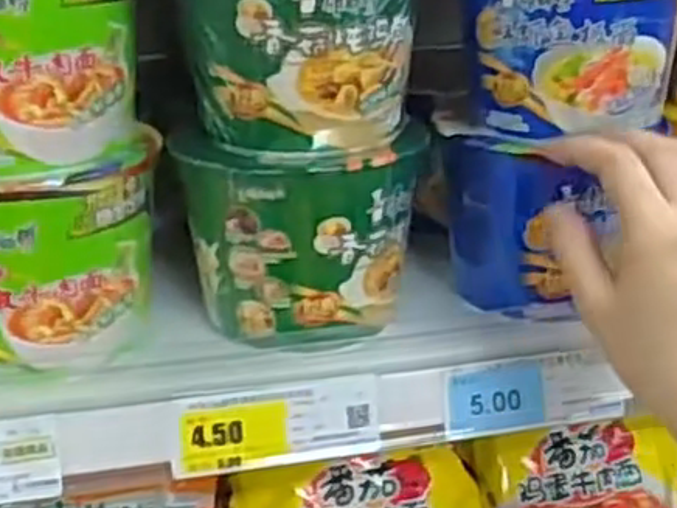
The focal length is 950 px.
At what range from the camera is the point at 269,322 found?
1.614 ft

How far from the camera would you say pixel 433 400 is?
48.9 centimetres

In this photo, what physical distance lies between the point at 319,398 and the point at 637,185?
18.8 centimetres

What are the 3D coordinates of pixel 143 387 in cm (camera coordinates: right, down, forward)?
(-9.1, 6.3, 47.1)

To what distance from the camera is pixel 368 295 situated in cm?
49.6

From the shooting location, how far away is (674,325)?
37.3 centimetres

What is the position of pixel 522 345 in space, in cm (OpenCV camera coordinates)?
(9.8, 4.9, 50.3)

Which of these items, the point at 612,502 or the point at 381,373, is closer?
the point at 381,373

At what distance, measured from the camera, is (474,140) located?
49.4 centimetres

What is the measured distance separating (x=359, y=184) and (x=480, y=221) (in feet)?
0.254

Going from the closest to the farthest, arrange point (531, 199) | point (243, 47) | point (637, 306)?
point (637, 306) → point (243, 47) → point (531, 199)

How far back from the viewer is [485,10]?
1.542ft

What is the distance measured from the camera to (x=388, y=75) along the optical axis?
18.49 inches

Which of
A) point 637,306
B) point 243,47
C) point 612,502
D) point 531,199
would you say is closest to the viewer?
point 637,306

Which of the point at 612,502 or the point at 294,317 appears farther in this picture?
the point at 612,502

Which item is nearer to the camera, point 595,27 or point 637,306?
point 637,306

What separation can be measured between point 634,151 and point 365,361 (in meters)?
0.176

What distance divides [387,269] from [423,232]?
0.130 metres

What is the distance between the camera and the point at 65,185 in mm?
440

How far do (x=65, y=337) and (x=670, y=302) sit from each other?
28.0 centimetres

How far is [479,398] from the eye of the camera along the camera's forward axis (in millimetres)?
494

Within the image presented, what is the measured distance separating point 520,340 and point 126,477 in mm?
236

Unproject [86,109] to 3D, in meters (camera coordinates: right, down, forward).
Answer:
(-0.113, -0.066, 0.442)
